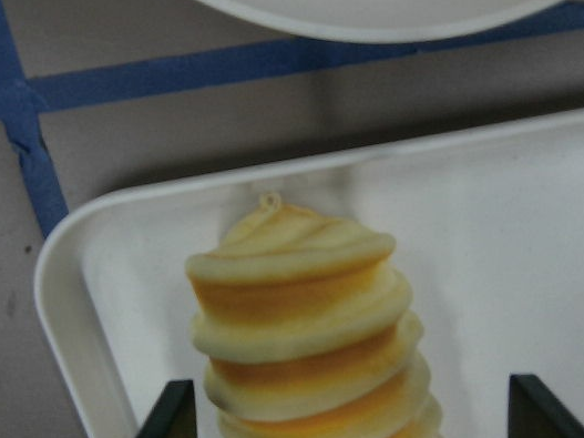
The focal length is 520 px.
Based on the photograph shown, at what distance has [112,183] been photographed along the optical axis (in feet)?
0.518

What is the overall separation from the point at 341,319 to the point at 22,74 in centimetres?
11.1

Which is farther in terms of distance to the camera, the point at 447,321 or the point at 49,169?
the point at 447,321

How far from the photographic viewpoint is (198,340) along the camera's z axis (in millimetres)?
140

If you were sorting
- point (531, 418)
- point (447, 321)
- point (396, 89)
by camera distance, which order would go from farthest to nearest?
point (447, 321)
point (396, 89)
point (531, 418)

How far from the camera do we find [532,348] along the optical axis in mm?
181

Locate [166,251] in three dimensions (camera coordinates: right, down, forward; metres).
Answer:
(-0.039, 0.010, 0.164)

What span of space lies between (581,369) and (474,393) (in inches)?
1.55

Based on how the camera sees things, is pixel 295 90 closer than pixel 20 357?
Yes

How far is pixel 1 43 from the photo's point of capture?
14.3 cm

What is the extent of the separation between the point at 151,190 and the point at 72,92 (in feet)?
0.117

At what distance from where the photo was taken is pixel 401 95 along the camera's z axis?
5.91 inches

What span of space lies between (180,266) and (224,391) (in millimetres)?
46

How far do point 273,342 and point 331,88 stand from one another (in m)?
0.073

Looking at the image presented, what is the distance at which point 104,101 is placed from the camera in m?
0.149

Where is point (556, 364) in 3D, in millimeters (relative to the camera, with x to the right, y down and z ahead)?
(95, 52, 184)

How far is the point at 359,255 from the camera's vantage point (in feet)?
0.428

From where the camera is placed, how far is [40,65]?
0.145 m

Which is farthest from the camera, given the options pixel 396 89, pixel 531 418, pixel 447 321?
pixel 447 321

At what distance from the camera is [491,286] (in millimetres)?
172

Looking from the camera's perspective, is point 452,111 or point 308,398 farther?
point 452,111

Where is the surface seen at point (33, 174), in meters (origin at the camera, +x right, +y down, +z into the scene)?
(-0.077, -0.013, 0.156)

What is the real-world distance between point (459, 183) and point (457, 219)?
0.012 m
